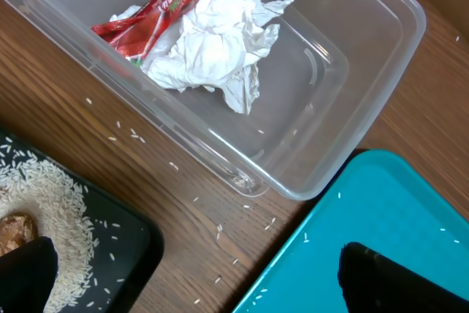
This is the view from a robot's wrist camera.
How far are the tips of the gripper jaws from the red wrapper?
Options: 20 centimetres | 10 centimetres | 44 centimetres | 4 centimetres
20 centimetres
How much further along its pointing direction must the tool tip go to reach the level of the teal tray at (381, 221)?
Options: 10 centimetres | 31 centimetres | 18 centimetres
18 centimetres
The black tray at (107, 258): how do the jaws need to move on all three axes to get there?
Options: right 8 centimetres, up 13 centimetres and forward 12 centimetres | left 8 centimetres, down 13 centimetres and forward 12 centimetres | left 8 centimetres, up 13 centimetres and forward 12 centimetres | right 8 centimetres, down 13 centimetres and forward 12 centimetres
left 8 centimetres, down 13 centimetres and forward 12 centimetres
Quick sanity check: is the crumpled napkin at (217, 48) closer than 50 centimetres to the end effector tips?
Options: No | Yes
Yes
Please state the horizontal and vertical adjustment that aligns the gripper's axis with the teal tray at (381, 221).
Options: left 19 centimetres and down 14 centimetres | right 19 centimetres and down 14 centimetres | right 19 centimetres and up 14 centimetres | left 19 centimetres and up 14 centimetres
right 19 centimetres and down 14 centimetres
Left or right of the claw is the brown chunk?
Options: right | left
left
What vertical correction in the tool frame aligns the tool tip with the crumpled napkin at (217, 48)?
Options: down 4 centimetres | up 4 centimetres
up 4 centimetres
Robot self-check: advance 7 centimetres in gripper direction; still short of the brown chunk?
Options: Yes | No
Yes
